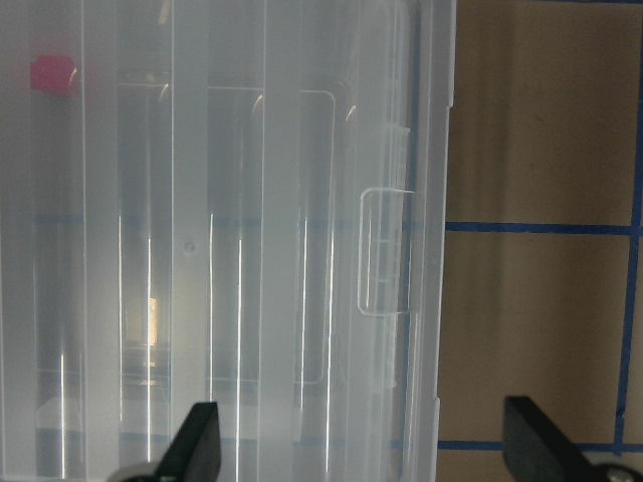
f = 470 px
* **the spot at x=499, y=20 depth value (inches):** 18.8
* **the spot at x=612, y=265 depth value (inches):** 19.5
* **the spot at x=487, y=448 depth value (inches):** 20.2
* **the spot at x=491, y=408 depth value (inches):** 20.0
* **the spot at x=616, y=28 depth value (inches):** 18.8
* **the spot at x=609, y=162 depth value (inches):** 19.2
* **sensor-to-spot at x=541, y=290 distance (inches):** 19.6
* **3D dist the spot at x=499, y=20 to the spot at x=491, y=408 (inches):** 16.1
